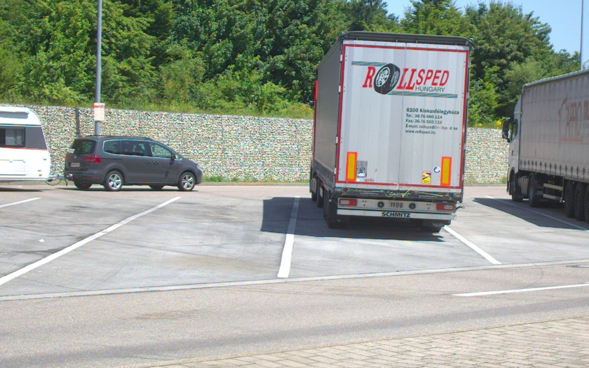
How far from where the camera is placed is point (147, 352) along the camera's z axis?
1094cm

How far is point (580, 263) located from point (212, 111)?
32.5 metres

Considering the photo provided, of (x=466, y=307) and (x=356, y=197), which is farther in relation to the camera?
(x=356, y=197)

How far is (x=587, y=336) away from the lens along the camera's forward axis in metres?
11.5

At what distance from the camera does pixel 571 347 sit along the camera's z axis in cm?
1072

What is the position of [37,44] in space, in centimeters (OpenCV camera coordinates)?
(-973, -525, 5184)

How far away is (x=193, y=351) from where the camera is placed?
1095 cm

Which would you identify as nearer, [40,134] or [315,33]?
[40,134]

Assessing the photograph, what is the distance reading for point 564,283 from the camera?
60.5 ft

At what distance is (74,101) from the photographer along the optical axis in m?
50.6

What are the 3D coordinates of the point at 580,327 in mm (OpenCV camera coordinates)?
(2528, 1264, 12026)

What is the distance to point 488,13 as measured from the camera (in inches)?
2883

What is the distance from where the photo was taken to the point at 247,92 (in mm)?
57214

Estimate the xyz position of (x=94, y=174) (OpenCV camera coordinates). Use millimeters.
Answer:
(-6119, -291, 41874)

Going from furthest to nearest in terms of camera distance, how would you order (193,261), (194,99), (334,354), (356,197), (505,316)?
(194,99)
(356,197)
(193,261)
(505,316)
(334,354)

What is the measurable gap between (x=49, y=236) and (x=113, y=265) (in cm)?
468

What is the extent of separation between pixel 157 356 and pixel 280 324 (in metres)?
2.72

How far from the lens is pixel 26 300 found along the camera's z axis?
15.5 m

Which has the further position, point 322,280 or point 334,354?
point 322,280

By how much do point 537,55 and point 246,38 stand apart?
19.8 m

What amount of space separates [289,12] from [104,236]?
36278 mm

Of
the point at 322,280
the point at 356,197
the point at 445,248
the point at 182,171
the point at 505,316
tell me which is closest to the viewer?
the point at 505,316

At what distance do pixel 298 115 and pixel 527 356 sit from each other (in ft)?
150
